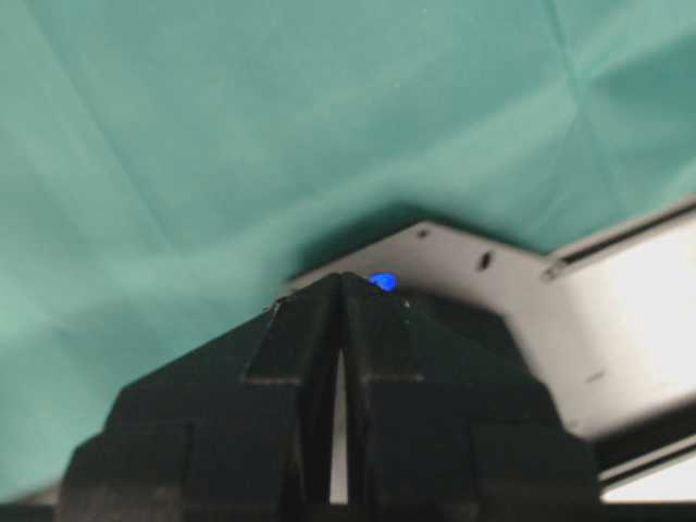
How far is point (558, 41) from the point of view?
0.36m

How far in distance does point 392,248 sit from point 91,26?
7.50 inches

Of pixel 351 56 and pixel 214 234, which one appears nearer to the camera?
pixel 351 56

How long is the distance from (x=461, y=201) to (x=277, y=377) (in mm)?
317

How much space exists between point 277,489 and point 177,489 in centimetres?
1.1

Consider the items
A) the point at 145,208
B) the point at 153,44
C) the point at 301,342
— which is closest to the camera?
the point at 301,342

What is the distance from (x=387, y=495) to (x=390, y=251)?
0.31m

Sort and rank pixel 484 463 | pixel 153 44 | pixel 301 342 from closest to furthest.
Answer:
pixel 484 463 → pixel 301 342 → pixel 153 44

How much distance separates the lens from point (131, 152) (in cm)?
38.0

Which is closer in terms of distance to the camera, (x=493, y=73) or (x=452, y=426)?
(x=452, y=426)

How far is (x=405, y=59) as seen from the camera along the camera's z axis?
36.6 cm

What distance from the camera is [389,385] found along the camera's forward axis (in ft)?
0.30

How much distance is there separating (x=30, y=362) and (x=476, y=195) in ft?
0.93

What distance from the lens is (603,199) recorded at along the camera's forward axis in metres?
0.40

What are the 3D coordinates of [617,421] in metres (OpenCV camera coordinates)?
(0.132, 0.073, 0.341)

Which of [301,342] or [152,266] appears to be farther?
[152,266]

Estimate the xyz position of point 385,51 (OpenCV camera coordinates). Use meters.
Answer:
(0.021, -0.113, 0.364)

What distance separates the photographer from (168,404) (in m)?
0.09

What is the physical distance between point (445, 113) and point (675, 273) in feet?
0.55

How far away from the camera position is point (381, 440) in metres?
0.08

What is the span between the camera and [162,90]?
368mm

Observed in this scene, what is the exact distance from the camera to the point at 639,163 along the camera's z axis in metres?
0.39

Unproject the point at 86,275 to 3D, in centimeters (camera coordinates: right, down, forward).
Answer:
(-14.9, 0.3, 40.8)
